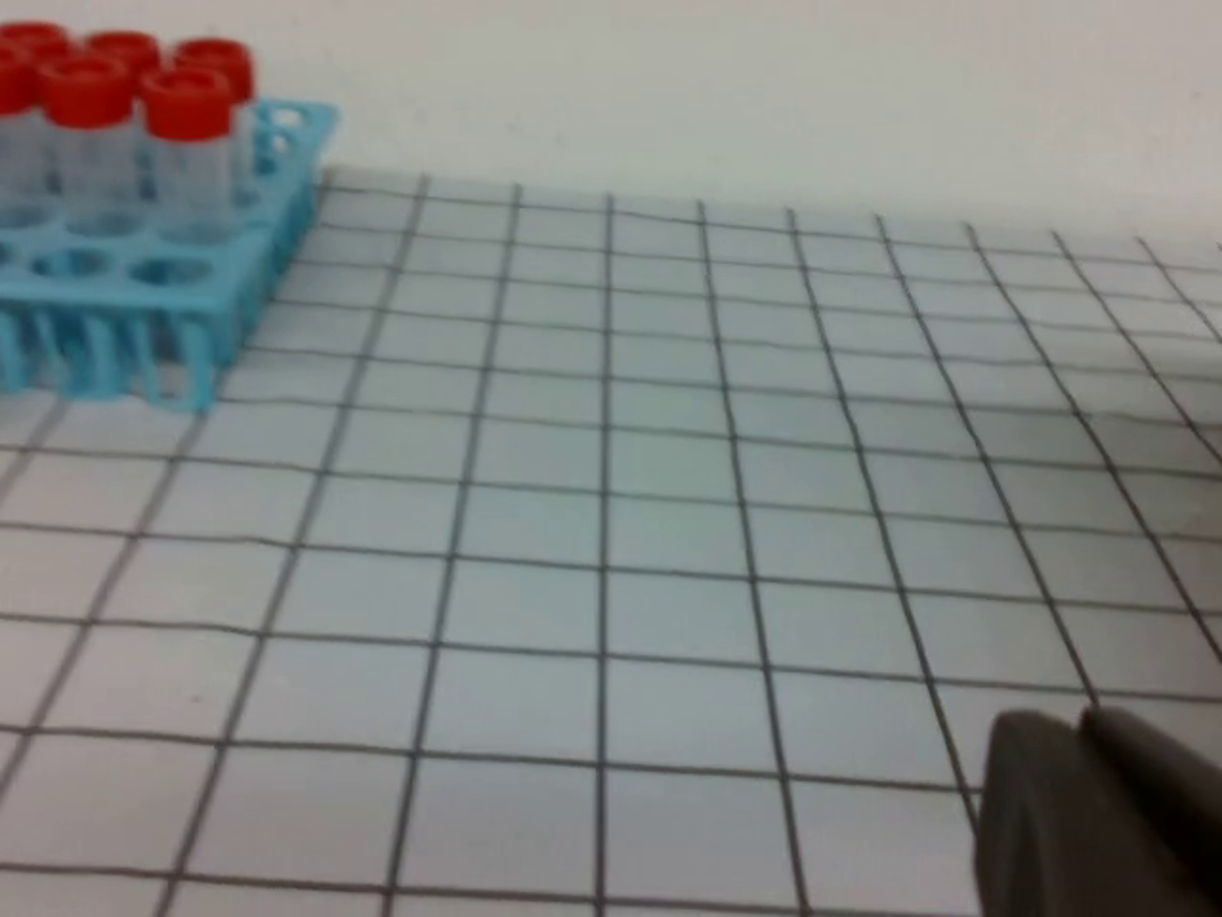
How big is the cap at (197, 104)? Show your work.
Physical span ≈ 2.7 cm
Endpoints: (146, 104), (231, 104)
Apparent span = 231 − 146 = 85 px
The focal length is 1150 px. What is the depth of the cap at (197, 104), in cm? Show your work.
Distance = focal length × physical span ÷ apparent span = 1150 × 2.7 ÷ 85 = 36.5 cm
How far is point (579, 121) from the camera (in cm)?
59.4
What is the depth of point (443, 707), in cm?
31.2
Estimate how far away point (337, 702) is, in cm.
30.9
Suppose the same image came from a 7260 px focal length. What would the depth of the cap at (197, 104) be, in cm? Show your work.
Distance = focal length × physical span ÷ apparent span = 7260 × 2.7 ÷ 85 = 230.6 cm
